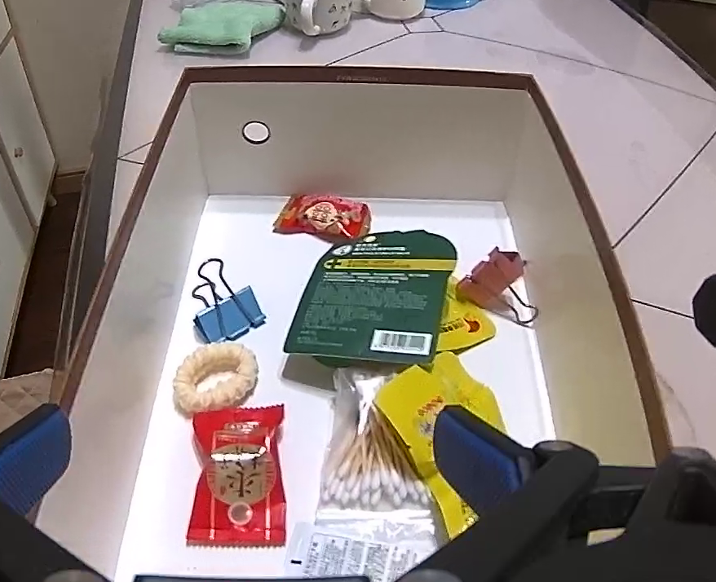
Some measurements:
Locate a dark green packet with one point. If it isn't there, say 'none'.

column 370, row 293

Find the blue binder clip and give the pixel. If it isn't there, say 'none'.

column 227, row 305

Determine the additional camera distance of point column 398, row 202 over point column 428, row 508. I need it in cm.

16.8 cm more distance.

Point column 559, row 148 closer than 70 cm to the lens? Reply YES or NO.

YES

